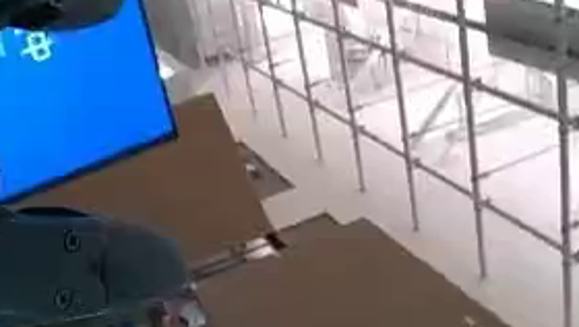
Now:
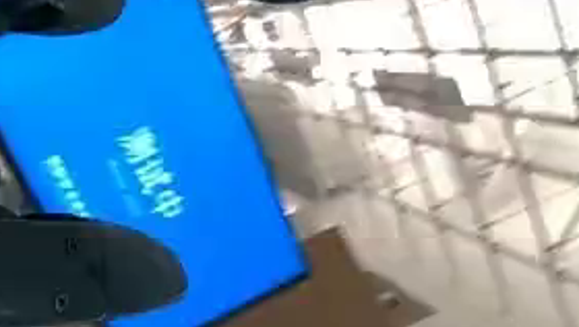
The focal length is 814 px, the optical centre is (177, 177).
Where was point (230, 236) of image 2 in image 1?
[101, 88]
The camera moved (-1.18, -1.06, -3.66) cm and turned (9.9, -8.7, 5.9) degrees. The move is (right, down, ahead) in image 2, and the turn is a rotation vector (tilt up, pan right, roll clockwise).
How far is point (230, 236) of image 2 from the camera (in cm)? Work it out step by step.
Match in image 1: (101, 88)
Lens distortion: small
With the camera's turn undone = (101, 88) rotated by (-9.9, 8.7, -5.9) degrees = (224, 231)
Shift in x = 224 − 230 = -6 px, too small to triangulate
Depth by eye ≈ 124.9 cm
